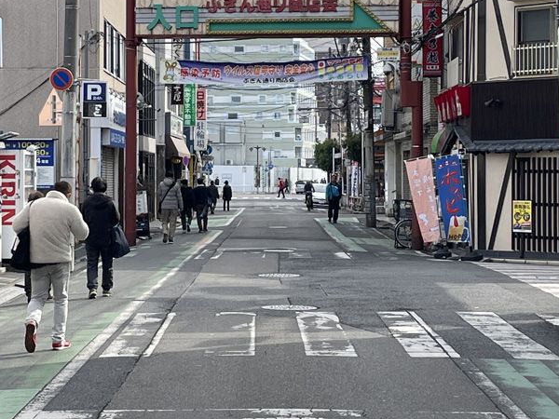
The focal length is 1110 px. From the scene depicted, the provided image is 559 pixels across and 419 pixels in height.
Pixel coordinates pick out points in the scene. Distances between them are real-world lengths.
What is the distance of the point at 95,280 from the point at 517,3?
13906 mm

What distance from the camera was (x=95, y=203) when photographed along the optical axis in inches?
657

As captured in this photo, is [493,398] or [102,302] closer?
[493,398]

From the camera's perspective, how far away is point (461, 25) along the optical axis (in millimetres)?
29980

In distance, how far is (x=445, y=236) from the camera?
89.0 ft

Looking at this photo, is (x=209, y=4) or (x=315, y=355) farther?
(x=209, y=4)

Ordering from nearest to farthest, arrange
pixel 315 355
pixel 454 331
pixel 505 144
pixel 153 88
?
pixel 315 355, pixel 454 331, pixel 505 144, pixel 153 88

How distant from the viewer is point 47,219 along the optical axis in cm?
1182

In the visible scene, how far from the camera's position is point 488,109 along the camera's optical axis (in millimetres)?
27035

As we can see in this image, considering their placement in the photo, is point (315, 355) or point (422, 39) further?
point (422, 39)

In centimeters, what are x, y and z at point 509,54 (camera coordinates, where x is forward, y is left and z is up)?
(2658, -549, 371)

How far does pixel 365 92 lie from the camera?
44.0 metres

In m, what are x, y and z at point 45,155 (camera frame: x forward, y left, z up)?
(31.34, 6.66, 1.55)

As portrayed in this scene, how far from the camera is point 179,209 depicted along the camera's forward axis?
3118cm

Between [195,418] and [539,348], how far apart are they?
5213 mm

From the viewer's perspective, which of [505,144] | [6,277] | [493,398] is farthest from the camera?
[505,144]

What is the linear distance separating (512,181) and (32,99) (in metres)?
13.8

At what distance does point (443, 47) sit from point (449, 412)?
25445mm

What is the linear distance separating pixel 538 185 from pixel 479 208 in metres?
1.58

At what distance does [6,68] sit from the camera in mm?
31561

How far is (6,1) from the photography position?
104 ft

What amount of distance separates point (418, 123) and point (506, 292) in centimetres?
1323

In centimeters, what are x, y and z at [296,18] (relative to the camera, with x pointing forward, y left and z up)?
(2945, -46, 511)
